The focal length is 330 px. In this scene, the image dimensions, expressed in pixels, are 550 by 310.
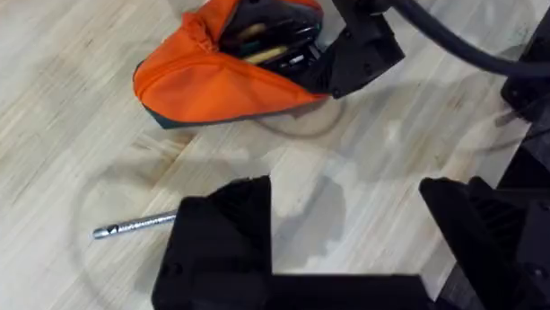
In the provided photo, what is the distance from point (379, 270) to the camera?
15.65 inches

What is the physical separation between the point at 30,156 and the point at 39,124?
0.109ft

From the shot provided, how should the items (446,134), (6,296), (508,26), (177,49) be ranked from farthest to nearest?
(508,26)
(446,134)
(6,296)
(177,49)

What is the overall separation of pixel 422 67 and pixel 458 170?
146 millimetres

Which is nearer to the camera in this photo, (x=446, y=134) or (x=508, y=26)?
(x=446, y=134)

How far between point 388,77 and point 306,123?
13.2cm

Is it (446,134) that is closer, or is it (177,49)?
(177,49)

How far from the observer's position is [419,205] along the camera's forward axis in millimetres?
421

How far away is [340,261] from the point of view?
387 millimetres

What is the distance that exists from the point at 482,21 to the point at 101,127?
526mm

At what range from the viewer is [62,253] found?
0.32 meters

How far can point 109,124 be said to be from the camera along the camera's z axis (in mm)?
341

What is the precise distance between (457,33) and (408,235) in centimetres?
29.1

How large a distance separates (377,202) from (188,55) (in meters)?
0.28

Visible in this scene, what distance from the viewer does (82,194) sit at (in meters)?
0.33

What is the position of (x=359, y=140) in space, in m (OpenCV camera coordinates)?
(0.105, -0.018, 0.410)

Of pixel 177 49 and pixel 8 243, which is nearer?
pixel 177 49

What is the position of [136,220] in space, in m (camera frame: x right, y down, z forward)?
(-0.143, 0.068, 0.337)

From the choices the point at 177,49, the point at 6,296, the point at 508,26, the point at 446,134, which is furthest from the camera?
the point at 508,26

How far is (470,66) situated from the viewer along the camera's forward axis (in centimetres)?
46.5

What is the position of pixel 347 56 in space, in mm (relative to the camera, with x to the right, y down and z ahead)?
(55, -75, 251)

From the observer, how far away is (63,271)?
317 millimetres

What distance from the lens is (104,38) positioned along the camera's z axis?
35.0 centimetres
